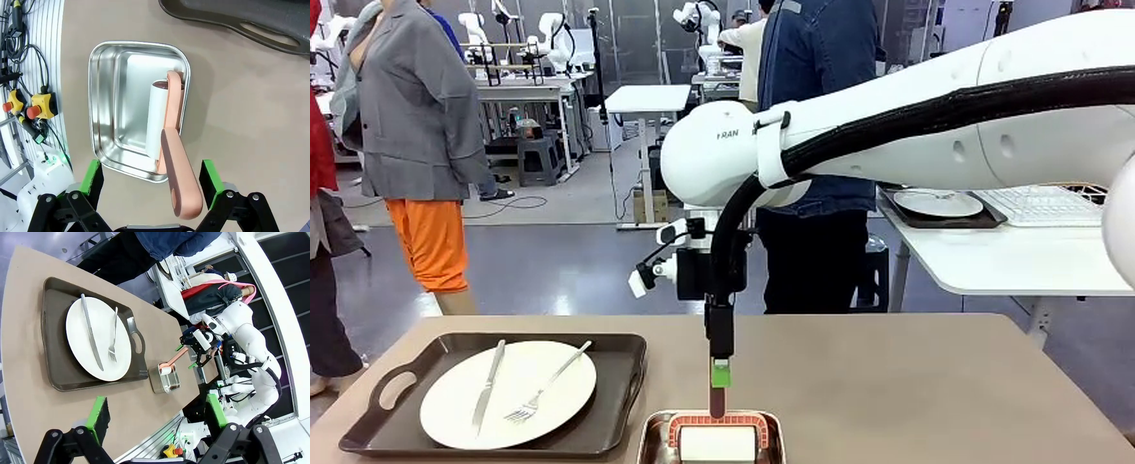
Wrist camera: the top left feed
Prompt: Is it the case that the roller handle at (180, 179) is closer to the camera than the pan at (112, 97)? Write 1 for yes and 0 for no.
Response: 1

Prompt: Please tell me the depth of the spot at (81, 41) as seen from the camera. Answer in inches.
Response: 10.3 in

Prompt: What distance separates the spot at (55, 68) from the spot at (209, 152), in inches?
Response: 19.8 in

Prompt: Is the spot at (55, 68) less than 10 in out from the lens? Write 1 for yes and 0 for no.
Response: 0

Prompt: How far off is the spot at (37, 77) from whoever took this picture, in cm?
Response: 51.7 cm

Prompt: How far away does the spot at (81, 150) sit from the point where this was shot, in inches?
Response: 13.7 in

